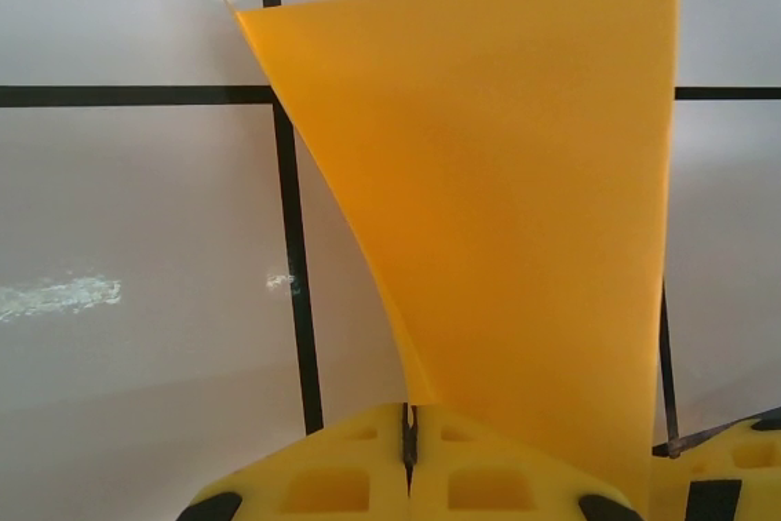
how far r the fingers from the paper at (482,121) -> 0.06 metres
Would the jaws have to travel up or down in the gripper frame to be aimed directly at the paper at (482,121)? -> up
